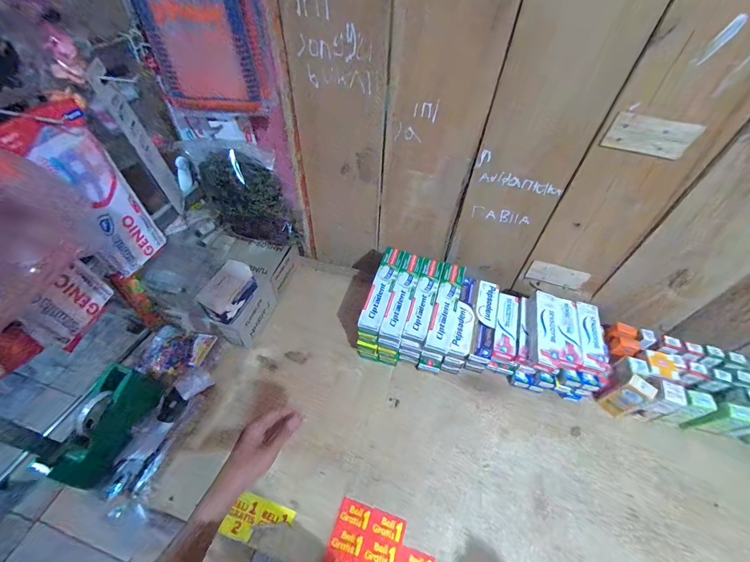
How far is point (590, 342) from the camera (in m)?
0.69
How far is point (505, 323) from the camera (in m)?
0.73
